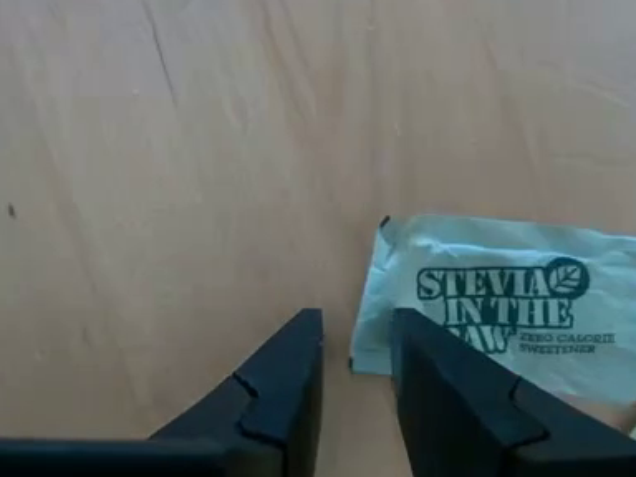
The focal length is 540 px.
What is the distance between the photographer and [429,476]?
0.261 feet

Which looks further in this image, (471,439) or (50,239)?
(50,239)

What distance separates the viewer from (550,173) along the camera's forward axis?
0.380 feet

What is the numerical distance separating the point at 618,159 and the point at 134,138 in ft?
0.334

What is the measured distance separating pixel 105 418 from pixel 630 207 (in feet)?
0.384

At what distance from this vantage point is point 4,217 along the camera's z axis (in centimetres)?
9.9

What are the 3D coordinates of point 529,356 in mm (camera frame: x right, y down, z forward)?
(43, 24, 113)

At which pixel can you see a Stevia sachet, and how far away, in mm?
[525,305], 113 mm

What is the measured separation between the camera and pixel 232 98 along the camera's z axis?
0.349ft

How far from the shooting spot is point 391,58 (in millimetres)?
112

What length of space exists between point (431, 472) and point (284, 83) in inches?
2.97

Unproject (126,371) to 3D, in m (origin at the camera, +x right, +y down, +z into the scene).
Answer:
(-0.037, 0.026, 0.101)

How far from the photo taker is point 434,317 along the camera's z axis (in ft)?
0.360

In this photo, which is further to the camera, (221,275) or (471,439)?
(221,275)

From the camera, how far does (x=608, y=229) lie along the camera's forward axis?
11.7 cm

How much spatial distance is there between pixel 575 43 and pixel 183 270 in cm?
9.6

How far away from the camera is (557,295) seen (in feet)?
0.375
